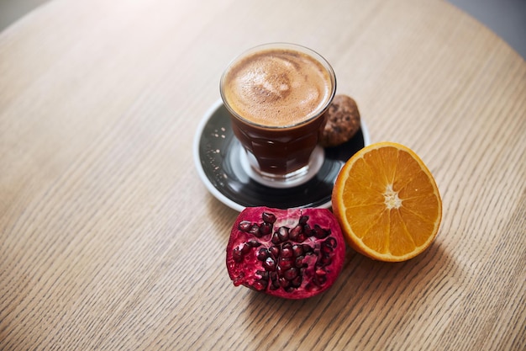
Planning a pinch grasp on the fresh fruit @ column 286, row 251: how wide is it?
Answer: about 7.3 cm
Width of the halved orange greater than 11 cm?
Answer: no
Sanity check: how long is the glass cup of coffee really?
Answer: about 9.9 cm
